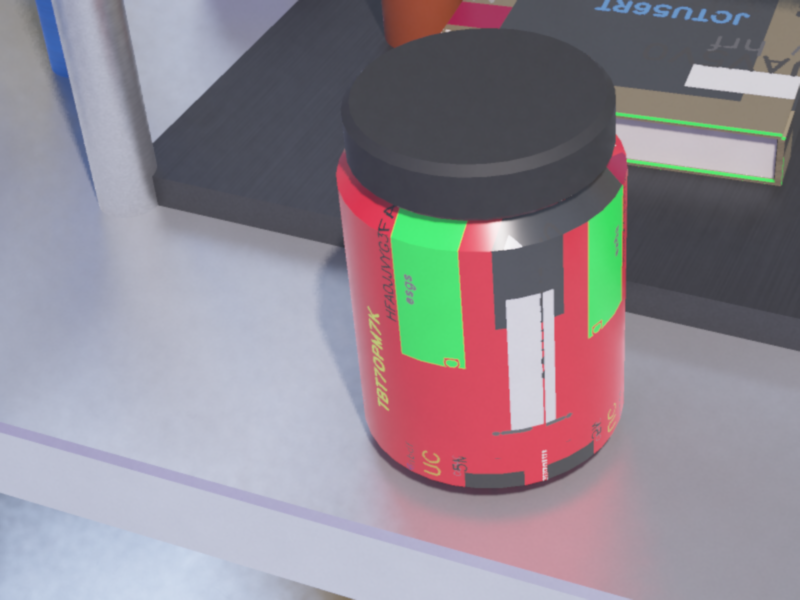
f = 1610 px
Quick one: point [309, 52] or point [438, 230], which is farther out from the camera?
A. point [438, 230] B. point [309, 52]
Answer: B
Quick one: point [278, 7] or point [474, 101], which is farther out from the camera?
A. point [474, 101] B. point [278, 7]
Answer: B
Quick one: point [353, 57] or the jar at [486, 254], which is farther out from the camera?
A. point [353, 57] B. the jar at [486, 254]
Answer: A
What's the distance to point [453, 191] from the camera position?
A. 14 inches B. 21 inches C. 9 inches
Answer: A
